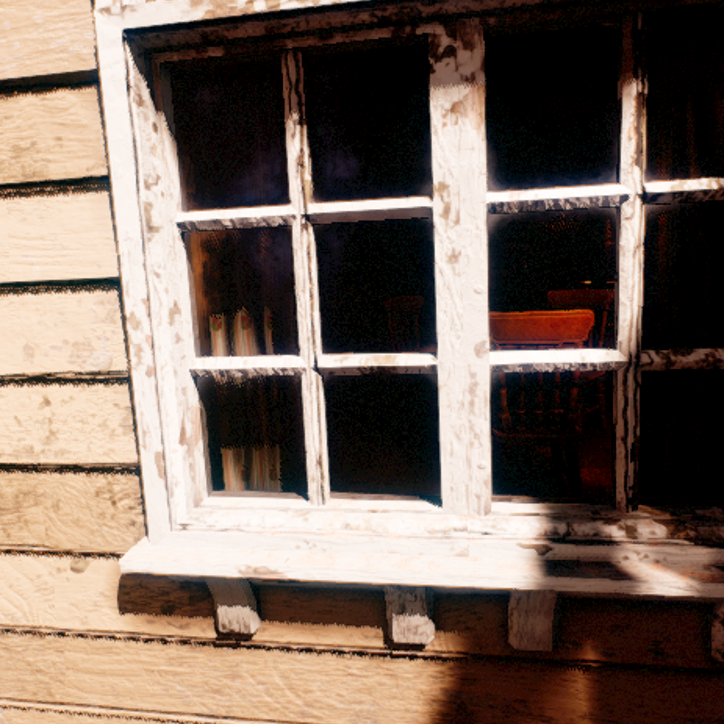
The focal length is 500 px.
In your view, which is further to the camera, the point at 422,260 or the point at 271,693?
the point at 422,260

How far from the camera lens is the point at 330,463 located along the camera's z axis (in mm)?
3933

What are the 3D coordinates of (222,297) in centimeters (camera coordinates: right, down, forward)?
(-35, -16, 124)

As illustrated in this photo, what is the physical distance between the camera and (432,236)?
1245cm

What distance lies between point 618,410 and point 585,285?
453 inches

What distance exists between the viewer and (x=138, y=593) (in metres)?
1.25

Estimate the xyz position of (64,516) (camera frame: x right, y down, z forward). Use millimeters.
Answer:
(-708, 363, 1232)

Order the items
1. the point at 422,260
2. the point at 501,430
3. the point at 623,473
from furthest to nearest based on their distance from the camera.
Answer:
1. the point at 422,260
2. the point at 501,430
3. the point at 623,473

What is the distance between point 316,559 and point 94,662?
0.70 metres

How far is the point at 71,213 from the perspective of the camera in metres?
1.09

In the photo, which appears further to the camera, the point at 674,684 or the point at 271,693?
the point at 271,693

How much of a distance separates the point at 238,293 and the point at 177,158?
333 millimetres

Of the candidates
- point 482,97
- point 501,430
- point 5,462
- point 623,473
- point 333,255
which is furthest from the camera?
point 333,255

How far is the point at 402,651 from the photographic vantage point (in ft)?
3.80

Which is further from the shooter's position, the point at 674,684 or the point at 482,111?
the point at 674,684

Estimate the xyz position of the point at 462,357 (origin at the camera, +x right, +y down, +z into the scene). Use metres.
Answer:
(0.21, -0.01, 1.06)

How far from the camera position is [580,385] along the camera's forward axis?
13.0 feet

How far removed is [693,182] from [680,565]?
0.74 m

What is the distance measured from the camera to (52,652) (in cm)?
132

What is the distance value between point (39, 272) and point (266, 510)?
29.1 inches

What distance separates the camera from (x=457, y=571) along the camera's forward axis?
101 centimetres

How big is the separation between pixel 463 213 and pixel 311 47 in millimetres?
462

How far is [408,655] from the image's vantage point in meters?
1.18
